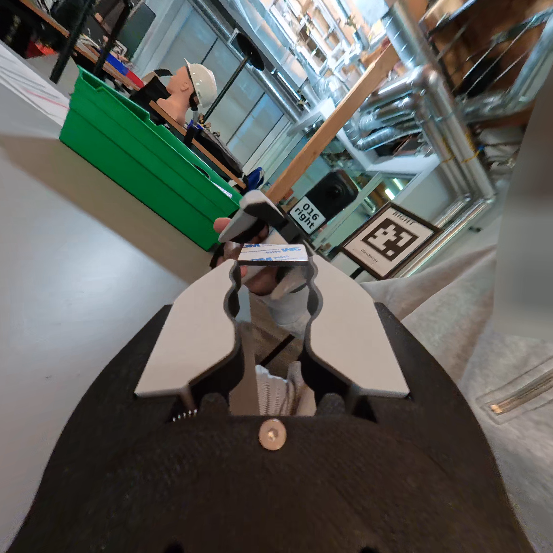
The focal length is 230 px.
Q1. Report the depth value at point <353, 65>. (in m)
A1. 3.500 m

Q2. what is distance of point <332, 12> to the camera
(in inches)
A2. 124.5 in

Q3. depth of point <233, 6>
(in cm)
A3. 394.6 cm

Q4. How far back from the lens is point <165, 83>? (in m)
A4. 4.728 m

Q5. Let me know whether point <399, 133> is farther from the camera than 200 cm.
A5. Yes

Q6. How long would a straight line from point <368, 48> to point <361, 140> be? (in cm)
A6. 148.1 cm

